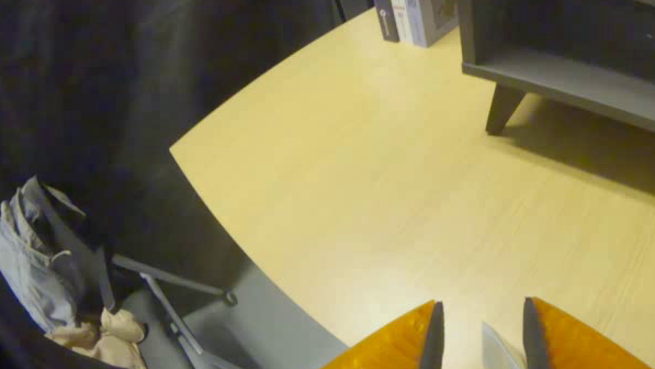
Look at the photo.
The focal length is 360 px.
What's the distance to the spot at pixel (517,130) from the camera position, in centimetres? 37 centimetres
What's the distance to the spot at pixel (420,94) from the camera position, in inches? 19 inches
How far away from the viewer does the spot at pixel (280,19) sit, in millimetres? 870 millimetres
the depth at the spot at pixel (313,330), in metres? 1.21 metres
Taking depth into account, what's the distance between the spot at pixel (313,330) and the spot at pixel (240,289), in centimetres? 37 centimetres
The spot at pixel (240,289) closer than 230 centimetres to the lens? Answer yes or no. yes
